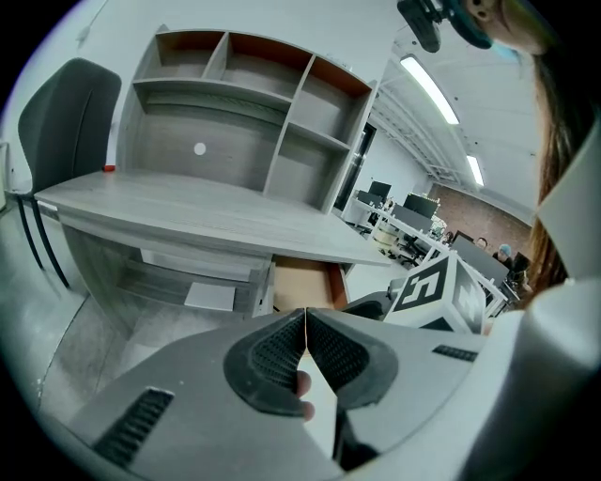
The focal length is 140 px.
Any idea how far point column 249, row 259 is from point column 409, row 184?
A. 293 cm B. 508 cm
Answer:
B
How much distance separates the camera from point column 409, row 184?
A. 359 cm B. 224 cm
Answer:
A
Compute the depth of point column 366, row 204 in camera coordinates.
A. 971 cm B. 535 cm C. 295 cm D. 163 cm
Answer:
C
